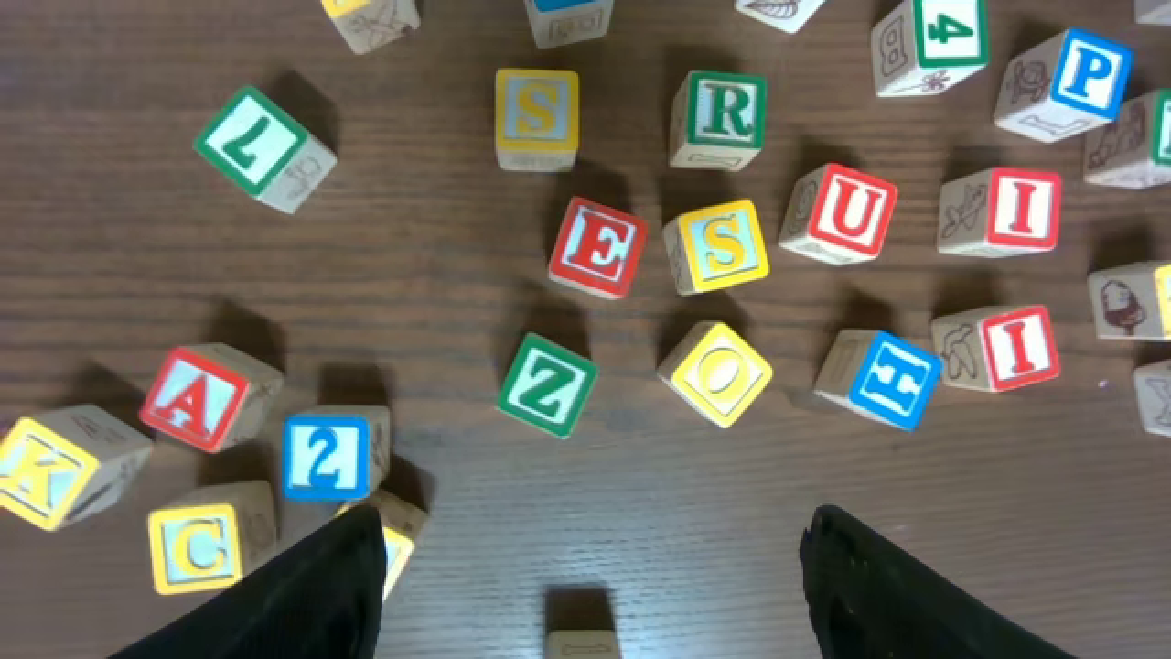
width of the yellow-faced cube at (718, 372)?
About 34 mm, judging by the image.

